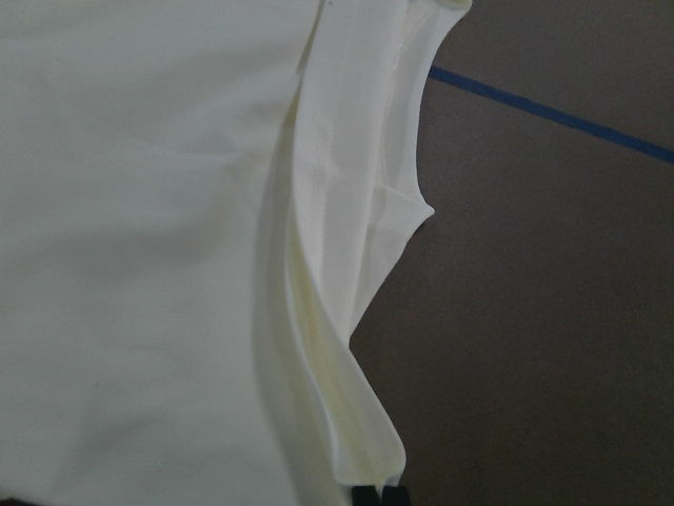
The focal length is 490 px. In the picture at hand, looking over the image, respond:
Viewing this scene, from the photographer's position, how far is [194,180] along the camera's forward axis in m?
0.23

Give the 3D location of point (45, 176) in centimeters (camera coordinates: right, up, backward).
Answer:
(-12.6, 3.2, -20.9)

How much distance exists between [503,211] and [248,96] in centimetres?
14.8

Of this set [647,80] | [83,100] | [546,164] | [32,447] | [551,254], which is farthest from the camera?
[647,80]

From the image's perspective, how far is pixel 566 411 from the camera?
22.2cm

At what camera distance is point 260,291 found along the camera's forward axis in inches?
8.31

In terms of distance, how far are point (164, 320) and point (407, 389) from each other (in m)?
0.10

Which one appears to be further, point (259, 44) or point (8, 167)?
point (259, 44)

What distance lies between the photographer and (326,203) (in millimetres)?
234

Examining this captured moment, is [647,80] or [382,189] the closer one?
[382,189]

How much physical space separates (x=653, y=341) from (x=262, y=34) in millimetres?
264

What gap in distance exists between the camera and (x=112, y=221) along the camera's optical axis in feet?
0.68

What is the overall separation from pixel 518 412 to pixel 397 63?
0.20m

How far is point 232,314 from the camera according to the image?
0.20 m

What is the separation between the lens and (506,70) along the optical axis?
308 mm

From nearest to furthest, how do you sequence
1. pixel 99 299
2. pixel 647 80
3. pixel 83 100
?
1. pixel 99 299
2. pixel 83 100
3. pixel 647 80

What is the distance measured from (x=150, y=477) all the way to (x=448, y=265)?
0.16 meters

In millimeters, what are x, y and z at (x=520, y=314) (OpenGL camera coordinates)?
(89, -31, -238)

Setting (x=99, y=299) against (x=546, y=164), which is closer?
(x=99, y=299)

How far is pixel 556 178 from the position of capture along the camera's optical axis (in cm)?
28.0

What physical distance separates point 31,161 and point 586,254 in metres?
0.27

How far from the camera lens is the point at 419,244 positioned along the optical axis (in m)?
0.24

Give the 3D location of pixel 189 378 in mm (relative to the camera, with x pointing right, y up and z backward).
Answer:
(-58, -50, -190)
